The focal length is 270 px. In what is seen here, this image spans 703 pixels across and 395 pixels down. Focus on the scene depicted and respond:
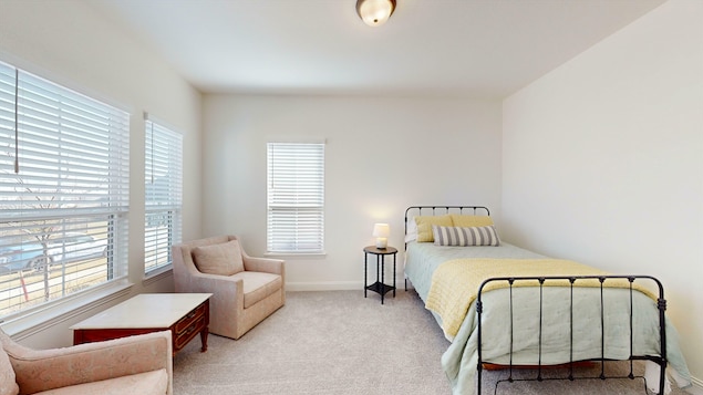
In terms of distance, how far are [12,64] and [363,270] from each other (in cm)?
364

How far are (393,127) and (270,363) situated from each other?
3.18 m

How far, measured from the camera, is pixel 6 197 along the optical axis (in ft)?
4.96

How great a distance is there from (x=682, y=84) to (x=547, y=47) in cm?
103

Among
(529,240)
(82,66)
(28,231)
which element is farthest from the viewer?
(529,240)

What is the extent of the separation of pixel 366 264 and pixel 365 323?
1.10 m

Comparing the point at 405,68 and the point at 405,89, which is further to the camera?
the point at 405,89

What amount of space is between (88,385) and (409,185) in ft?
11.6

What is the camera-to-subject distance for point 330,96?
3.82 meters

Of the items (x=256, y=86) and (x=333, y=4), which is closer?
(x=333, y=4)

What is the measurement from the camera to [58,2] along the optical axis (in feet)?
5.84

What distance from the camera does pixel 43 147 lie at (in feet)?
5.59

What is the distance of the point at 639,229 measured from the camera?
218 cm

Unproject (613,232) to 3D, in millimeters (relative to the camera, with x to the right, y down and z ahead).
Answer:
(2341, 316, 2385)

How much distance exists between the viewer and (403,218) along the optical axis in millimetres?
3915

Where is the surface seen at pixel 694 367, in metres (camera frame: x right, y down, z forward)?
(2.40, 1.19, 1.86)

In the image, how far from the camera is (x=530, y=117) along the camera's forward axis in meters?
3.44

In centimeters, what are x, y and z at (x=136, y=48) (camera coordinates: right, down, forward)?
(-197, -137, 248)

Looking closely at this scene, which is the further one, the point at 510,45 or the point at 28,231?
the point at 510,45

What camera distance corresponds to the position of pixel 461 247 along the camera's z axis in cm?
316

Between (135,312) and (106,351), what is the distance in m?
0.67

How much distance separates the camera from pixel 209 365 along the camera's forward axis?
6.97 feet

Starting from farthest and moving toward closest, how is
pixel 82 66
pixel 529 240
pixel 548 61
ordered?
pixel 529 240 > pixel 548 61 > pixel 82 66
